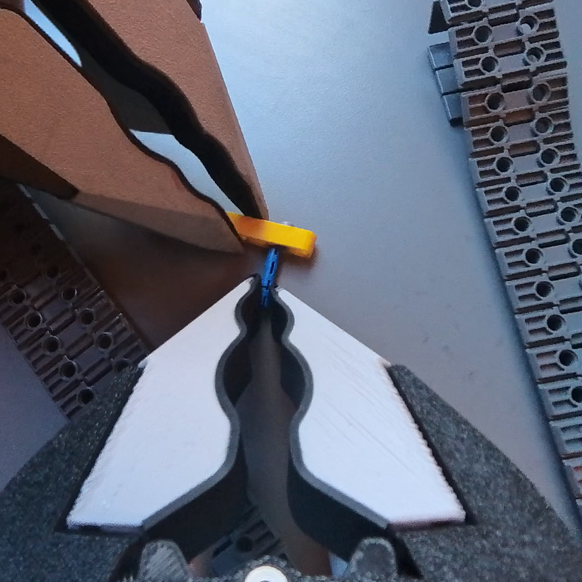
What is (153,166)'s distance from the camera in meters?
0.120

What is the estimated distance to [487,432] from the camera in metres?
0.139

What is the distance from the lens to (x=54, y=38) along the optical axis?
0.628 ft

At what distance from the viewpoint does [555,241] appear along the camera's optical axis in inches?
5.97

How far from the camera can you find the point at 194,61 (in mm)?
124

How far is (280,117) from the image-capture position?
17.8 centimetres

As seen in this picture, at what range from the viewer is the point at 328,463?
71mm

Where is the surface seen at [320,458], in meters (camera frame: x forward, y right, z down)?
(0.072, 0.005, 0.031)

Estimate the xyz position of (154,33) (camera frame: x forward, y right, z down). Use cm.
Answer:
(11.5, -3.7, -6.8)

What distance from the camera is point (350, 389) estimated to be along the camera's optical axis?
0.089 meters

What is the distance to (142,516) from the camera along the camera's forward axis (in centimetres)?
5.9

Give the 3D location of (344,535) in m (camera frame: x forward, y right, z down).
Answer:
(0.065, 0.009, 0.041)
